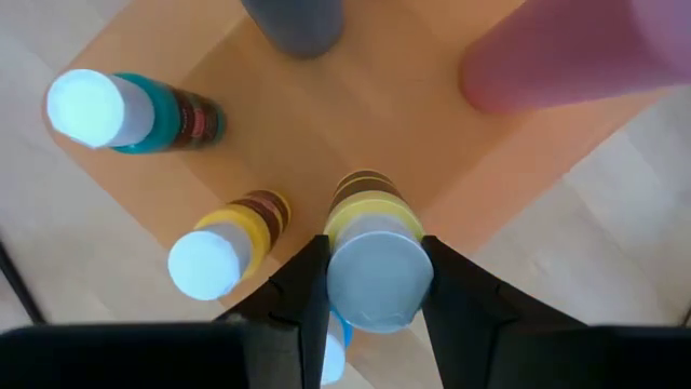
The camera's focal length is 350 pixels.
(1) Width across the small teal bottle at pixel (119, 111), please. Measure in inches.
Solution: I'd put it at 1.2 in.
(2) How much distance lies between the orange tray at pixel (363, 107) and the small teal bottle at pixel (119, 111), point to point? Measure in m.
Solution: My estimate is 0.136 m.
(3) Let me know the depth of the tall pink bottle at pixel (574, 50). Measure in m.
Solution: 0.112 m from the camera.
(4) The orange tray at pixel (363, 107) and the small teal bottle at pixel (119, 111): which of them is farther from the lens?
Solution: The orange tray is further away.
